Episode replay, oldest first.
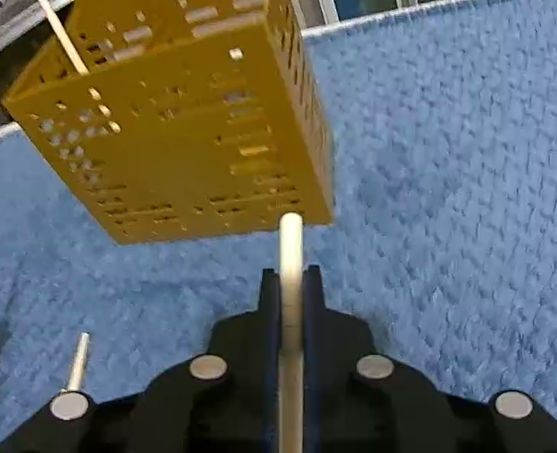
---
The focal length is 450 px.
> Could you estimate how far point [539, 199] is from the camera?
about 22.1 centimetres
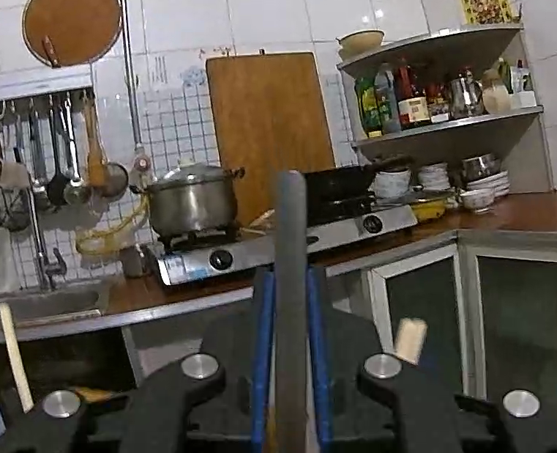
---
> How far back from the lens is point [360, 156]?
about 176.0 centimetres
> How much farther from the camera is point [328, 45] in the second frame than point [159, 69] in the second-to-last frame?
152.4 centimetres
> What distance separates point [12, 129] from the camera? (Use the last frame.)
about 128.5 centimetres
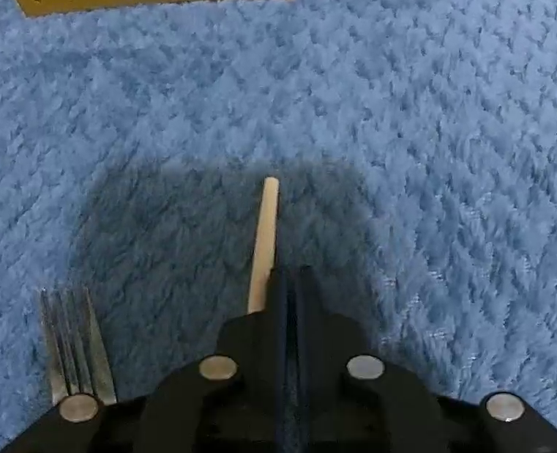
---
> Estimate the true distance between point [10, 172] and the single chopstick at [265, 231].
about 11.1 centimetres
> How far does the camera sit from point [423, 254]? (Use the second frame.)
about 117.6 centimetres
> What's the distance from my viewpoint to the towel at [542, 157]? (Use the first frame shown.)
about 23.5 centimetres
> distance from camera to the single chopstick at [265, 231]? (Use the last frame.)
about 13.4 centimetres
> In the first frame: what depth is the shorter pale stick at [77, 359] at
about 23.9 centimetres
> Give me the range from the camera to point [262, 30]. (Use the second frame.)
about 160.7 centimetres
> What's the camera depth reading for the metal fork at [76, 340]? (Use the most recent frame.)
about 13.2 centimetres
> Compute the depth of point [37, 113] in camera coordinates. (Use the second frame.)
about 128.5 centimetres
